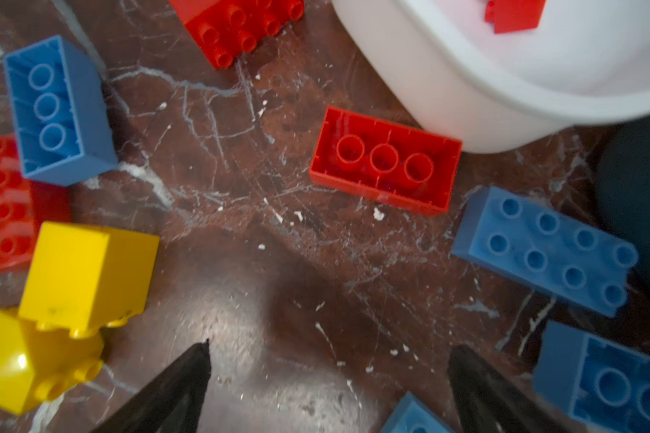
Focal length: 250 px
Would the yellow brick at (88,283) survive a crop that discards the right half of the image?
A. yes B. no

A. yes

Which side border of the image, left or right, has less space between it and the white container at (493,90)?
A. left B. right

B. right

